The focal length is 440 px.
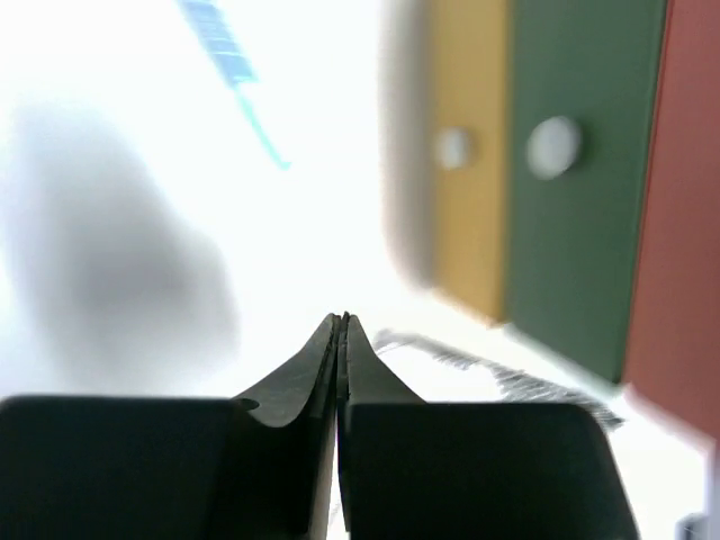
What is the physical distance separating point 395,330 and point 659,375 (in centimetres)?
17.3

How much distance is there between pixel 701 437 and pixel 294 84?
22.9cm

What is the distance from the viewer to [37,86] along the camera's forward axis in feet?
0.658

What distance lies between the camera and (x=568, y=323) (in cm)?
17.8

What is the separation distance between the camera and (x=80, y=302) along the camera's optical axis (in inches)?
9.03

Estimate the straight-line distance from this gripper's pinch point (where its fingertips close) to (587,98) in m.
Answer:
0.115

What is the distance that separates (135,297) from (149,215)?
46mm

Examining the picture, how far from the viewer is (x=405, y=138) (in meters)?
0.264

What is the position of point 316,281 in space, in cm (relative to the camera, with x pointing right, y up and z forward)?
(-2.7, -0.3, 26.9)

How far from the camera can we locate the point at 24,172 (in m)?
0.207

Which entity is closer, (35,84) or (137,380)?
(35,84)

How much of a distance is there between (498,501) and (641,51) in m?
0.149

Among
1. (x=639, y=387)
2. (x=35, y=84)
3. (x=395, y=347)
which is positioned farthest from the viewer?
(x=395, y=347)

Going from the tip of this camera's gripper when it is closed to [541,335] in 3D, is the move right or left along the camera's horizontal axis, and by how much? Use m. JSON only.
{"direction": "right", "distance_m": 0.087}

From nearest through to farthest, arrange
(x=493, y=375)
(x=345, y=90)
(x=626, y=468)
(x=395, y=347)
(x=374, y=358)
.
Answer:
(x=374, y=358), (x=345, y=90), (x=395, y=347), (x=493, y=375), (x=626, y=468)

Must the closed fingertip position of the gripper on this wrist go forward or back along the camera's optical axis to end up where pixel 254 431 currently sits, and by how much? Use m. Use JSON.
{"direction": "back", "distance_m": 0.109}

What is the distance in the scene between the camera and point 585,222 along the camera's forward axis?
0.161 meters

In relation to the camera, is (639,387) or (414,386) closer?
(639,387)

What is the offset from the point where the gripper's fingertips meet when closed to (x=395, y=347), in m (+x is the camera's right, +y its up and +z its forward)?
(0.029, -0.030, 0.142)

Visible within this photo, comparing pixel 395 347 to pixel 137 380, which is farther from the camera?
pixel 395 347

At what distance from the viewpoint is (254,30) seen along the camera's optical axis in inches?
8.79

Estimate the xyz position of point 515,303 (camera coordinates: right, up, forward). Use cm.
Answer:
(7.5, -1.3, 21.4)

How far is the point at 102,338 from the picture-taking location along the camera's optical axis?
23.8cm

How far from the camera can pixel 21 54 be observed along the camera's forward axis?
19.6cm

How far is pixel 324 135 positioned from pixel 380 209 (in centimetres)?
5.5

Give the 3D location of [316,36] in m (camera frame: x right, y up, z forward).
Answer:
(-0.023, 0.128, 0.234)

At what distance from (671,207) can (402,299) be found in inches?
7.10
